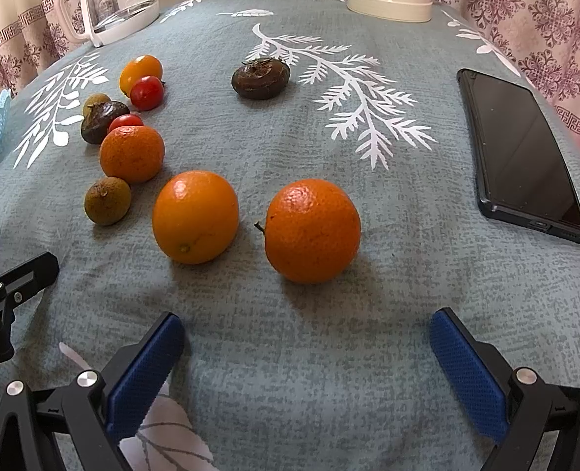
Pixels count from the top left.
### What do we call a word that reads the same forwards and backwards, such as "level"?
A word that reads the same in both directions is called a palindrome.

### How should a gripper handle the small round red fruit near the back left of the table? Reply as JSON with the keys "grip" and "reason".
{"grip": "light and slow", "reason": "small soft fruit can be crushed or roll away"}

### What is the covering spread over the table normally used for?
It is used to protect and decorate the table's surface.

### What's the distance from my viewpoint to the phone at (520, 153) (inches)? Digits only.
5.6

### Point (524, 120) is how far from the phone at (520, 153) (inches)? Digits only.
1.9

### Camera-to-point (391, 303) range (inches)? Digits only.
4.3

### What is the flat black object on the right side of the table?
A phone

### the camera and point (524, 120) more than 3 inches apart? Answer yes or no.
yes

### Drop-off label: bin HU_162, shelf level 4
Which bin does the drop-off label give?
HU_162

